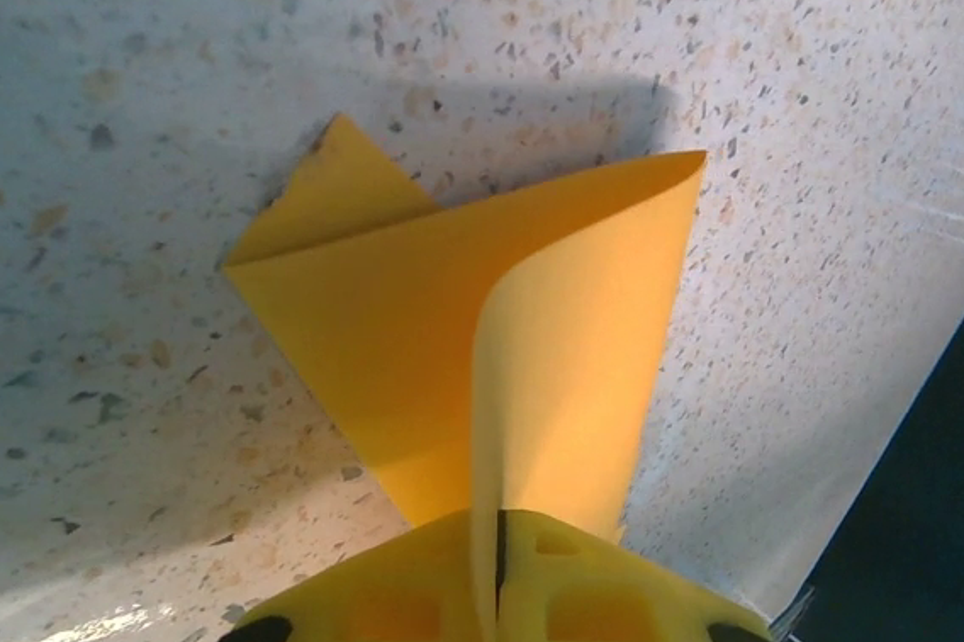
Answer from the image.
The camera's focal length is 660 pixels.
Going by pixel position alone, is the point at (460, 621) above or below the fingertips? In the photo, the point at (460, 621) is below the fingertips.
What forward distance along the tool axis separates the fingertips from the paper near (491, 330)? 0.013 meters in the pointing direction.
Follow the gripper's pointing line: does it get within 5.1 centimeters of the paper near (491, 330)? yes
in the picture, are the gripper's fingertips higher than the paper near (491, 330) No.
